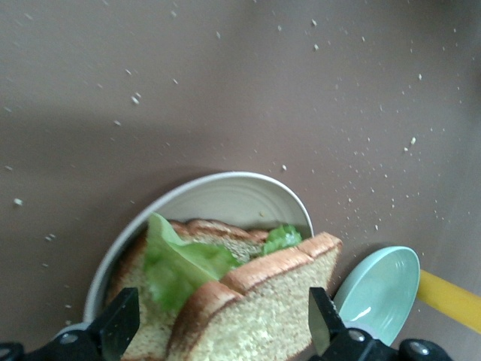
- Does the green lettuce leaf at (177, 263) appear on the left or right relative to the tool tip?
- Should be left.
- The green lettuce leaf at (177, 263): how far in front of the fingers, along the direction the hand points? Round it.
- Roughly 0.03m ahead of the tips.
